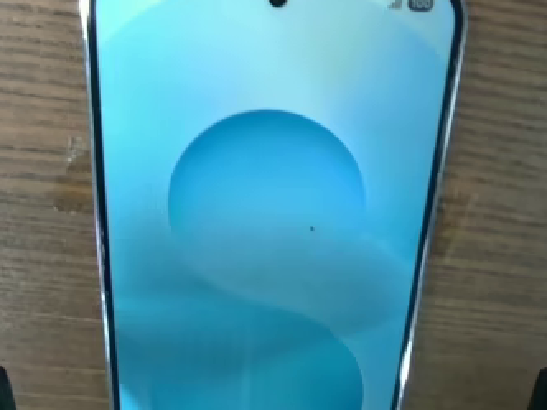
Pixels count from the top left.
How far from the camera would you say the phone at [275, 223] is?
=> The phone at [275, 223] lies at roughly 11.5 centimeters from the camera.
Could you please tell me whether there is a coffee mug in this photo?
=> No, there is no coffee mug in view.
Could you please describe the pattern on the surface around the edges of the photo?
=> The brown surface has a streaky wood-grain pattern running across it.
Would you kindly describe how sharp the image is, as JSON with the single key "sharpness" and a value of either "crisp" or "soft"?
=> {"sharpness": "soft"}
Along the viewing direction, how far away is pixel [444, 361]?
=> Pixel [444, 361] sits 14.0 centimeters from the camera.
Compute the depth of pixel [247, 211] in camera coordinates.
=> Pixel [247, 211] is at a depth of 11.4 centimeters.
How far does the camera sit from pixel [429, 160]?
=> From where the picture was taken, pixel [429, 160] is about 11.3 centimeters away.
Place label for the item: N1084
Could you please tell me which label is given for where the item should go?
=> The label given for where the item should go is N1084.
